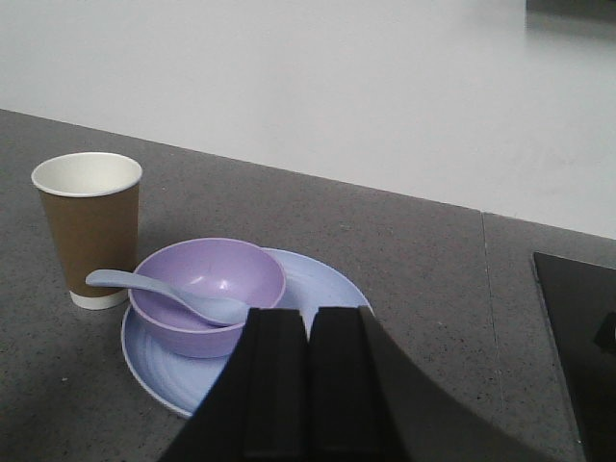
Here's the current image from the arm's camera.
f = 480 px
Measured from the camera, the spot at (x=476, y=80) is 65.9 centimetres away.
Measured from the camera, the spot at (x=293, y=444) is 7.2 centimetres away.
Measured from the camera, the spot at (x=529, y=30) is 61.7 centimetres away.
